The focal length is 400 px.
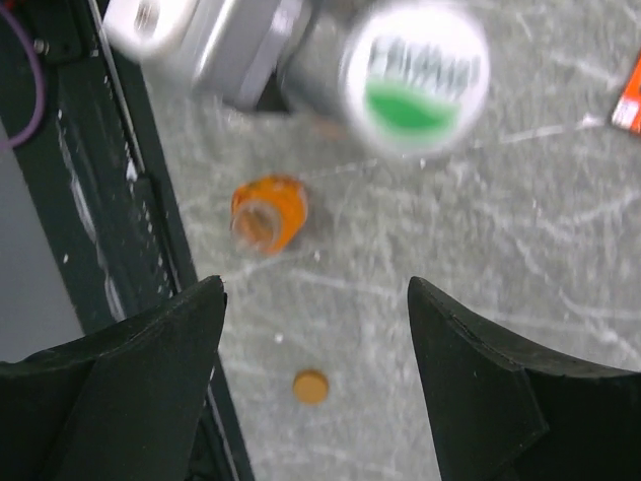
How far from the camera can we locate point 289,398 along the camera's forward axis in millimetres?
470

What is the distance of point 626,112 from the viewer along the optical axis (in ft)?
1.173

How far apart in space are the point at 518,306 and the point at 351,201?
214 millimetres

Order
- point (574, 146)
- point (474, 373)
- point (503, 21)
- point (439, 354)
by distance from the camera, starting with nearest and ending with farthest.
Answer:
point (474, 373), point (439, 354), point (503, 21), point (574, 146)

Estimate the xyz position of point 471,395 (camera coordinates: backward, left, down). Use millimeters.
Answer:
(-80, -31, 31)

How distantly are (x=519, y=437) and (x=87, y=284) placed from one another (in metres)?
0.482

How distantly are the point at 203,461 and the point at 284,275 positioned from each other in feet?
0.856

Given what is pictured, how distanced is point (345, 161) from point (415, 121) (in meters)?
0.317

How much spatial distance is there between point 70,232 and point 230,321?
196 millimetres

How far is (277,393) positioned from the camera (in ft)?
1.541

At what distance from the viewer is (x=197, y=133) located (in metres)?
0.400

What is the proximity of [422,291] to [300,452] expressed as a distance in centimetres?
44.2

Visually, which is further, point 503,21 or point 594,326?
point 594,326

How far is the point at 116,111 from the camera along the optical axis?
15.78 inches

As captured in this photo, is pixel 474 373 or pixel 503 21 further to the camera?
pixel 503 21

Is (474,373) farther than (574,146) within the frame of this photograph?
No

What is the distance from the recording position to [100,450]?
7.3cm

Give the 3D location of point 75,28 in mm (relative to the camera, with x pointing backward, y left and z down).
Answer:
(-375, 230, -199)

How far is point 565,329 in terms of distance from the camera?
1.401 ft

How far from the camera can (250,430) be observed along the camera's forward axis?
486 millimetres

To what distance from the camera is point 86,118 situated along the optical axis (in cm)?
40.1

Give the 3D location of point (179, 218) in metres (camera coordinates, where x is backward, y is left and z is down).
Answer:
(-0.429, 0.151, -0.023)

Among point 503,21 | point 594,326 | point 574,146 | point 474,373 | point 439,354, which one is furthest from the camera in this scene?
point 594,326
